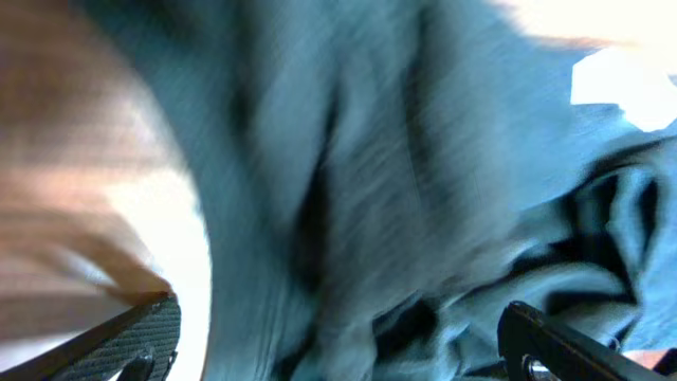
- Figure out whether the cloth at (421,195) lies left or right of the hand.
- right
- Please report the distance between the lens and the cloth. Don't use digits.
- eleven centimetres
